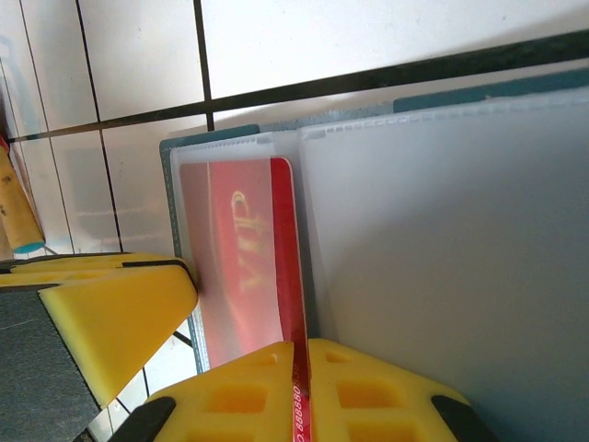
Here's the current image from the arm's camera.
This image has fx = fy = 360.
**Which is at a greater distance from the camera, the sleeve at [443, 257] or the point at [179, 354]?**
Comparing the sleeve at [443, 257] with the point at [179, 354], the object at greater depth is the point at [179, 354].

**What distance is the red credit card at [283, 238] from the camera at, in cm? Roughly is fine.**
Seen from the camera, the red credit card at [283, 238] lies at a depth of 9cm.

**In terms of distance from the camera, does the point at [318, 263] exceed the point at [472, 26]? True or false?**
True.

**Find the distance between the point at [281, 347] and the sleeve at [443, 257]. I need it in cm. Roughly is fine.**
Measured point to point, the point at [281, 347] and the sleeve at [443, 257] are 4cm apart.

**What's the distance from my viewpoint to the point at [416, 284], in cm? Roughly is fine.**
Seen from the camera, the point at [416, 284] lies at a depth of 7cm.

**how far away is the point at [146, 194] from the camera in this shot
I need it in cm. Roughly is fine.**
The range from the camera to the point at [146, 194] is 16cm.

